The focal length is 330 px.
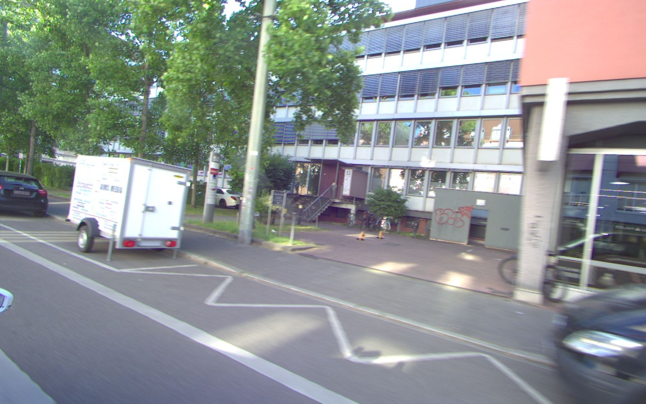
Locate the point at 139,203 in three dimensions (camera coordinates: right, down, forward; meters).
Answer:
(-3.85, -0.15, 6.91)

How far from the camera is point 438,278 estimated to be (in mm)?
8156

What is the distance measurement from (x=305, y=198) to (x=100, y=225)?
1794 cm

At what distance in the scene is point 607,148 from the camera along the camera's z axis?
699cm

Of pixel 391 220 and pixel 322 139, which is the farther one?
pixel 322 139

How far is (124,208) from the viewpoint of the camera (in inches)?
263

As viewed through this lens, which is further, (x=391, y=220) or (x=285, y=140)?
(x=285, y=140)

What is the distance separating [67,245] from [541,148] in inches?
418

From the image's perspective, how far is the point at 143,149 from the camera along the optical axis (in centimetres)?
1611

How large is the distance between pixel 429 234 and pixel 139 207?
60.3 feet

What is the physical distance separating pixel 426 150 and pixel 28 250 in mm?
21442

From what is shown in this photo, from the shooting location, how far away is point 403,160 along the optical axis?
23886mm

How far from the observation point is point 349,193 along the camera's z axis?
22.9 metres

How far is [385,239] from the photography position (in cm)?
1649

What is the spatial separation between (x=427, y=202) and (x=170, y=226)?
18624mm

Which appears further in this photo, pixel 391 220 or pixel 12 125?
pixel 12 125

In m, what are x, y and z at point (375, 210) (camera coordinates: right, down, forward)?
(3.37, -0.05, 21.74)

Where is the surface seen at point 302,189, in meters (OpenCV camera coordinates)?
(-2.01, -1.86, 30.15)

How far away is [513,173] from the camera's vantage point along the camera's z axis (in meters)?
20.3

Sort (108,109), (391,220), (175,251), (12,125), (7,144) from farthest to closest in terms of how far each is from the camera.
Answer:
(7,144)
(12,125)
(391,220)
(108,109)
(175,251)

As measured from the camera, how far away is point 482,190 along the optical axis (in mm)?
21173

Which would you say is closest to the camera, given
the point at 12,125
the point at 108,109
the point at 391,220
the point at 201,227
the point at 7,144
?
the point at 201,227

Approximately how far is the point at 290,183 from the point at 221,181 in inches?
490
